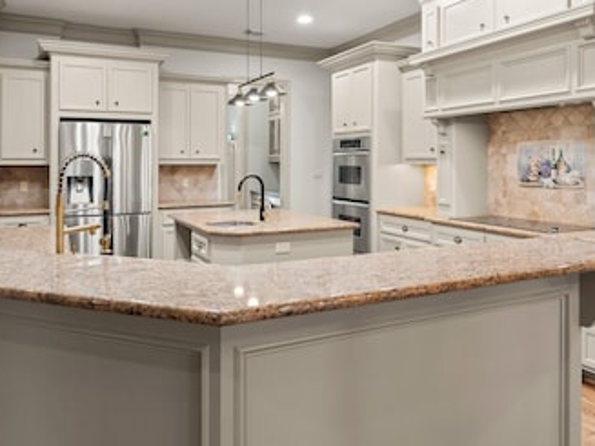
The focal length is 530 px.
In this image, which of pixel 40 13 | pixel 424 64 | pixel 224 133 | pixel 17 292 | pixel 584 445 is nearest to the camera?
pixel 17 292

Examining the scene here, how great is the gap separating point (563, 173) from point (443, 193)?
3.17 ft

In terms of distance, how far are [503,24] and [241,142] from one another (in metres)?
3.57

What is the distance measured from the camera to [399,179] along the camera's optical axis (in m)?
5.50

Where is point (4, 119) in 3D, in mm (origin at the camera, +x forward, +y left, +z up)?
(4936, 2836, 1011)

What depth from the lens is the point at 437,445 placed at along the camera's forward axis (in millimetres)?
1817

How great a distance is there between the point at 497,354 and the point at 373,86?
12.8ft

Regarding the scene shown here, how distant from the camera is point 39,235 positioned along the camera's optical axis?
3.01 meters

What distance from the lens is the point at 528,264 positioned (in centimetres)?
172

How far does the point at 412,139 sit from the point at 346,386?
3.94 m

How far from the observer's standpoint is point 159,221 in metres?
5.48

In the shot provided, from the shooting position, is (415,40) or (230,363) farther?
(415,40)

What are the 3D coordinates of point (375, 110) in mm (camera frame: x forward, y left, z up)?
(5326, -790, 1165)

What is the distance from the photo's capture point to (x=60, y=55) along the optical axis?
491 cm

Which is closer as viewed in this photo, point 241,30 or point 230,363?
point 230,363

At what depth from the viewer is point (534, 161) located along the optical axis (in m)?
4.13

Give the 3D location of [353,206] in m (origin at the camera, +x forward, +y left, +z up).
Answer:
(5.72, -0.60, 0.20)

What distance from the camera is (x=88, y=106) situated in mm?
5039

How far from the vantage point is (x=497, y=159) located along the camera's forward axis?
4477mm

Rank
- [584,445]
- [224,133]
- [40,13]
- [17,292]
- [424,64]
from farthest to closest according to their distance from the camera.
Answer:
[224,133]
[40,13]
[424,64]
[584,445]
[17,292]

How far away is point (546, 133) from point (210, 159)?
3.55 m

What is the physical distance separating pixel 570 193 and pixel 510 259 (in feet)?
8.04

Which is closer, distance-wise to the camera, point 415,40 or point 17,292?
point 17,292
